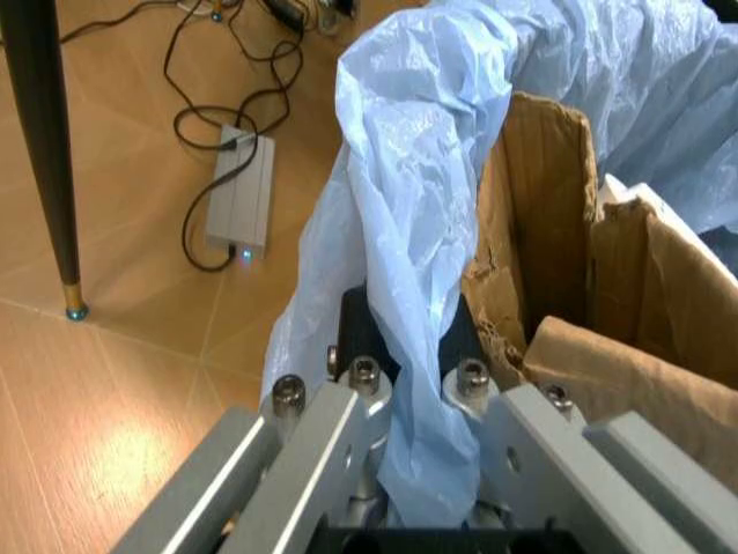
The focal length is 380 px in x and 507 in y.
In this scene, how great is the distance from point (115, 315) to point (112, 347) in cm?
5.1

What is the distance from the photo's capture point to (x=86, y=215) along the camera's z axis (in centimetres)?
78.7

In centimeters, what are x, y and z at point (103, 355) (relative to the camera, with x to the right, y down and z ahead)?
(-50.8, 11.3, 70.8)

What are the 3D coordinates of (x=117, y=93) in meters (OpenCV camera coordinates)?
(-0.618, -0.339, 0.912)

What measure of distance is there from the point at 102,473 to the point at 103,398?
101 mm

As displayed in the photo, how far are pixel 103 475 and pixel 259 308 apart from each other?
363mm

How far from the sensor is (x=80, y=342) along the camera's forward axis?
0.70m

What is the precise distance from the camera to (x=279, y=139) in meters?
1.04

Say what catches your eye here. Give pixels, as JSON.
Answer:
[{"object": "light-blue bag", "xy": [417, 231]}]

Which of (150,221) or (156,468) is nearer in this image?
(156,468)

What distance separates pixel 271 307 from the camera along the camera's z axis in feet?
2.83

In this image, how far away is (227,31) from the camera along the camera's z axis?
3.644 feet

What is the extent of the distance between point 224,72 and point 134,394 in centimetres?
69.7

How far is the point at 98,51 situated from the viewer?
0.93 metres

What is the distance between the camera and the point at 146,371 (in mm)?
725

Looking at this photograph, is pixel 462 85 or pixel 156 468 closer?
pixel 462 85

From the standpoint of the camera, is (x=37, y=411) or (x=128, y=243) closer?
(x=37, y=411)

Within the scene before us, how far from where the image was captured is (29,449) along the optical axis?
0.62m
